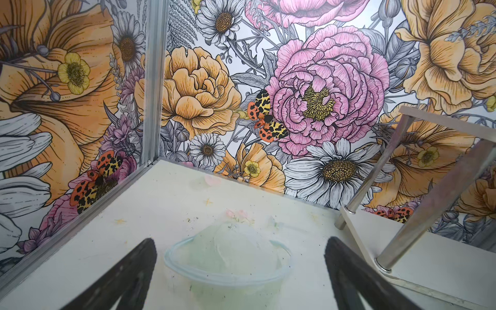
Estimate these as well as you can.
What's the distance between the gripper's fingertips and the metal post at 448,191? (in inches)
=> 14.9 inches.
